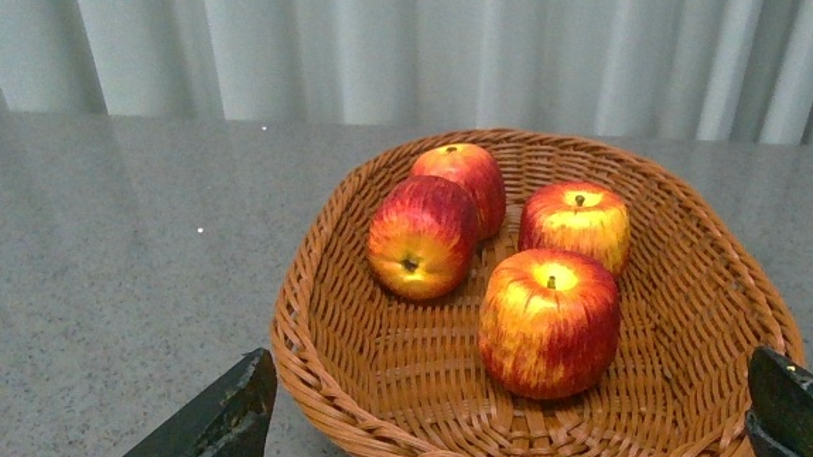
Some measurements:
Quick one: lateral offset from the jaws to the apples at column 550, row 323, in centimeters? right: 3.4 centimeters
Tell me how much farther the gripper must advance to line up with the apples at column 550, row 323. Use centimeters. 11.7 centimeters
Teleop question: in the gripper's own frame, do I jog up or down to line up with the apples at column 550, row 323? down
